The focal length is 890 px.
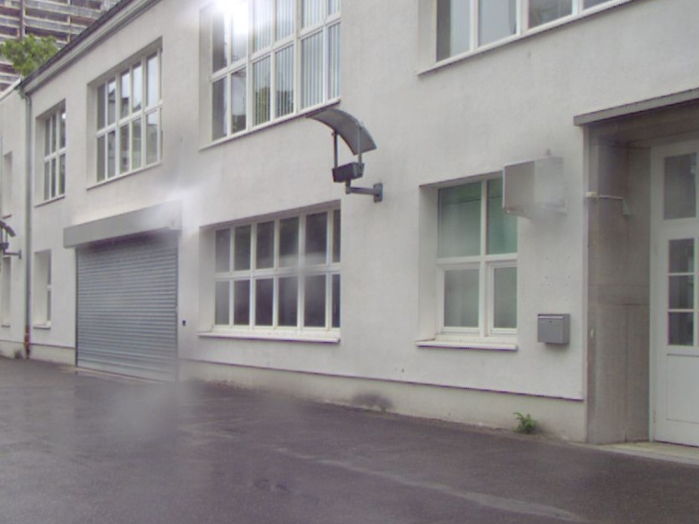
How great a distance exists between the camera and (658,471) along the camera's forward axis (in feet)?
28.3

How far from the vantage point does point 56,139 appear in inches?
1021

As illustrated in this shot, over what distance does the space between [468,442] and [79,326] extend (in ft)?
52.1

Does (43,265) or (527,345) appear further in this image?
(43,265)

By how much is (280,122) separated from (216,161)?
2307 mm

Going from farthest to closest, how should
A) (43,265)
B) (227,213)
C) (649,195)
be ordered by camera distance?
(43,265)
(227,213)
(649,195)

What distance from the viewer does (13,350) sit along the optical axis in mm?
28064

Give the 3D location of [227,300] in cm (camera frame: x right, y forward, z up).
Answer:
(-266, 1909, -80)

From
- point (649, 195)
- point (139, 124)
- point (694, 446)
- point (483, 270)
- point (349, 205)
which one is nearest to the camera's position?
point (694, 446)

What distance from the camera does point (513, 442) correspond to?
10.3 metres

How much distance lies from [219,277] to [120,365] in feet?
15.8

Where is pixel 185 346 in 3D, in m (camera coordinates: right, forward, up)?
(-3.44, 18.35, -1.70)

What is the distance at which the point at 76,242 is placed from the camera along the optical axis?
2269 centimetres

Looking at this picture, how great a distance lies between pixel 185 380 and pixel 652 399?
10.1m

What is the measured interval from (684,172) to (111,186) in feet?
47.4

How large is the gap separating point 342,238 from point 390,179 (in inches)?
51.8

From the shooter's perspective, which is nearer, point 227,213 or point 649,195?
point 649,195

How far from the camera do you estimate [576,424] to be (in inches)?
420

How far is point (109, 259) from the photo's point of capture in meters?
21.8

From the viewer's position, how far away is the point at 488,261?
12.2 m

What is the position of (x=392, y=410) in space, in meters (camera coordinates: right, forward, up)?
(0.59, 13.07, -2.06)

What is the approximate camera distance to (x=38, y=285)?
26904 mm

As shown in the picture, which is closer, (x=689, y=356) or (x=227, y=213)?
(x=689, y=356)
